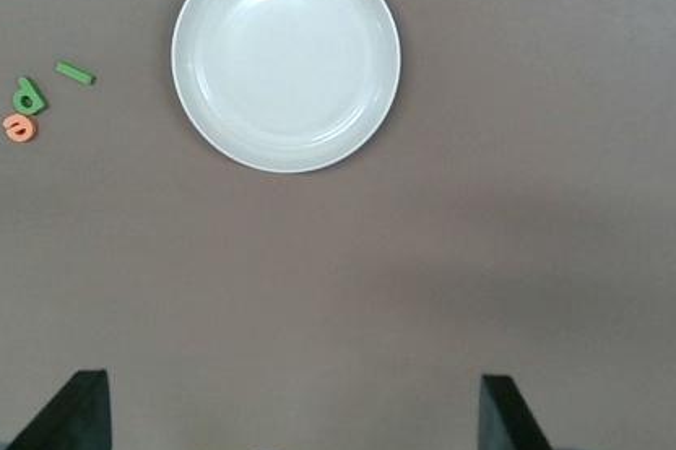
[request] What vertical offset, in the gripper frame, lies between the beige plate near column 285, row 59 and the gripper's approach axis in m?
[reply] 0.103 up
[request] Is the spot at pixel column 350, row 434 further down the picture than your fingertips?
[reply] yes
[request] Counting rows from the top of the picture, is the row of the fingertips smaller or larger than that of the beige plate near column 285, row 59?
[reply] larger
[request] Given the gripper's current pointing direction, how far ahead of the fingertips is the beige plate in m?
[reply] 0.419
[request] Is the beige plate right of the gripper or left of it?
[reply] left
